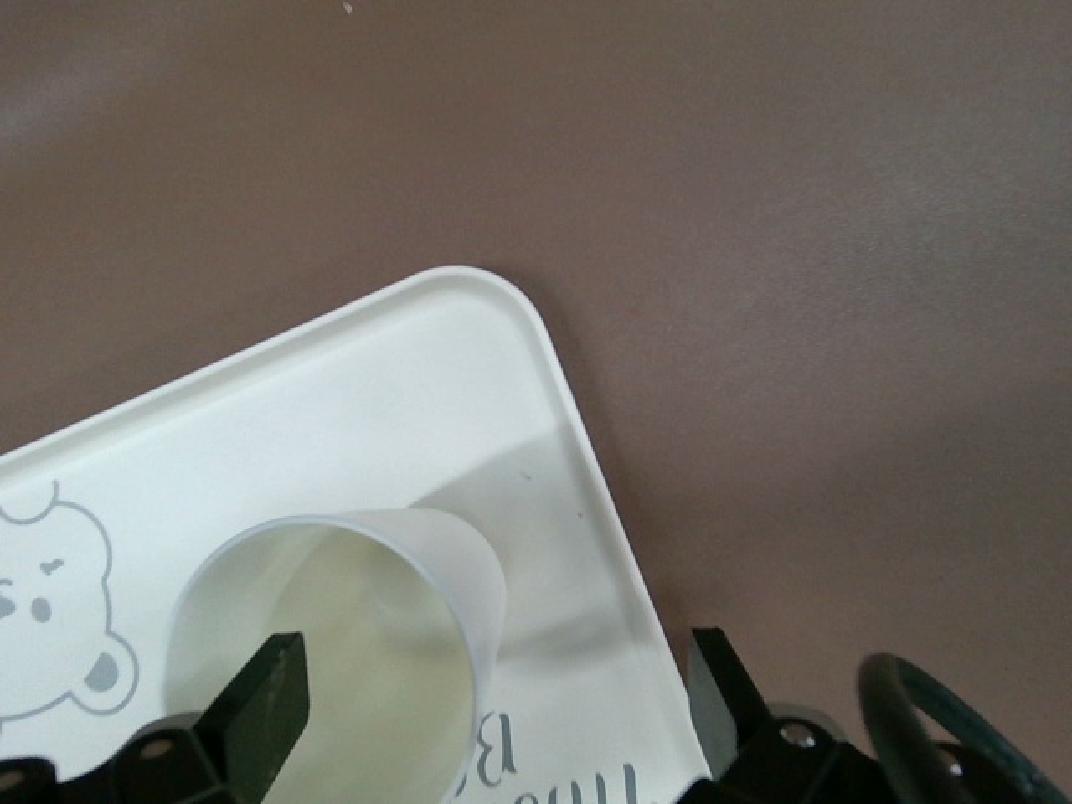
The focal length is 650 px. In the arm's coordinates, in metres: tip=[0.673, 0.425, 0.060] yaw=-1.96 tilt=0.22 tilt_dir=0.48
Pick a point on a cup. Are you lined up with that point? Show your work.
Cup: at (392, 595)
Going straight down, the gripper lands at: (535, 583)
Offset right in the image ~ -0.049 m
Offset up in the image ~ -0.004 m
Image right, in the arm's axes = (cos(yaw), sin(yaw)) = (cos(-1.96), sin(-1.96)) = (-0.379, -0.925)
Image up, in the arm's axes = (-sin(yaw), cos(yaw)) = (0.925, -0.379)
Move = offset right * image right + offset up * image up = -0.049 * (-0.379, -0.925) + (-0.004) * (0.925, -0.379) = (0.015, 0.047) m
New position = tip + move = (0.673, 0.425) + (0.015, 0.047) = (0.688, 0.472) m
Distance to move = sqrt(0.015**2 + 0.047**2) = 0.049 m
Lined up (within 0.02 m)? 0.049 >= 0.02, so no
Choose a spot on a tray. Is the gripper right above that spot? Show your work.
Tray: at (422, 394)
Going straight down, the gripper lands at: (535, 583)
Offset right in the image ~ -0.039 m
Offset up in the image ~ 0.065 m
Image right, in the arm's axes = (cos(yaw), sin(yaw)) = (cos(-1.96), sin(-1.96)) = (-0.379, -0.925)
Image up, in the arm's axes = (-sin(yaw), cos(yaw)) = (0.925, -0.379)
Move = offset right * image right + offset up * image up = -0.039 * (-0.379, -0.925) + 0.065 * (0.925, -0.379) = (0.075, 0.011) m
New position = tip + move = (0.673, 0.425) + (0.075, 0.011) = (0.748, 0.436) m
Distance to move = sqrt(0.075**2 + 0.011**2) = 0.076 m
Lined up (within 0.02 m)? 0.076 >= 0.02, so no
